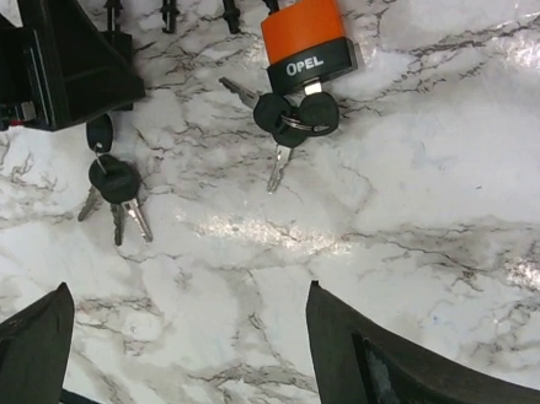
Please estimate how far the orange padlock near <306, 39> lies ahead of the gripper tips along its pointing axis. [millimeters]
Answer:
160 mm
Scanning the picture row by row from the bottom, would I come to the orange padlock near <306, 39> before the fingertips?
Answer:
nope
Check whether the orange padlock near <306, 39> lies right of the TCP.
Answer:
yep
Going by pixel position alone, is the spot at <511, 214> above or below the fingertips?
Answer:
above
